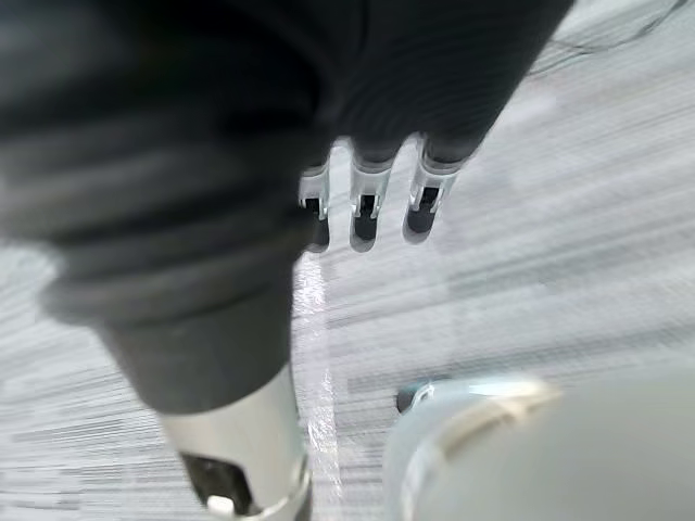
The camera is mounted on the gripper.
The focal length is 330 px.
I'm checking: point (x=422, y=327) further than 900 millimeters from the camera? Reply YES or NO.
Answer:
NO
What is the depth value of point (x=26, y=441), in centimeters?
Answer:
96.0 centimeters
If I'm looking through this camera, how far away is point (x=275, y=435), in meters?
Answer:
0.077 meters
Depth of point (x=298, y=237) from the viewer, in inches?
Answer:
2.4 inches
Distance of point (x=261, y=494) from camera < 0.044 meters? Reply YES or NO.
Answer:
NO
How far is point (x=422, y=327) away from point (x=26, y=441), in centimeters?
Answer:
122.2 centimeters
